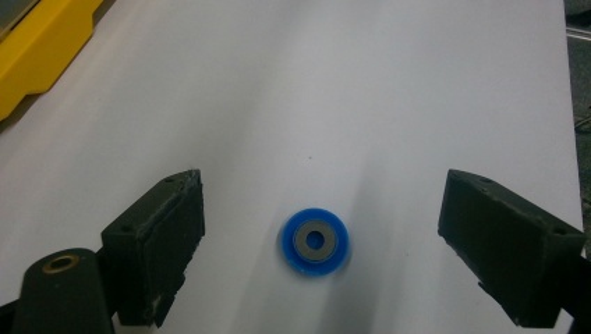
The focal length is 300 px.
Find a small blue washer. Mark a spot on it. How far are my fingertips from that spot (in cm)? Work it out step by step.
Where the fingertips would meet: at (321, 187), depth ≈ 11.4 cm
Small blue washer: at (314, 235), depth ≈ 13.5 cm
Forward = object depth - fingertip depth = 13.5 - 11.4 = 2.1 cm
Right of the fingertips ≈ -0.1 cm
Down from the fingertips ≈ 2.3 cm
Total distance = sqrt(forward^2 + right^2 + down^2) = sqrt(2.1^2 + (-0.1)^2 + 2.3^2) = 3.1 cm
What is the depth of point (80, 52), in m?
0.19
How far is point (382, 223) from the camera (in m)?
0.14
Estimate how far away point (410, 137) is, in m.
0.16
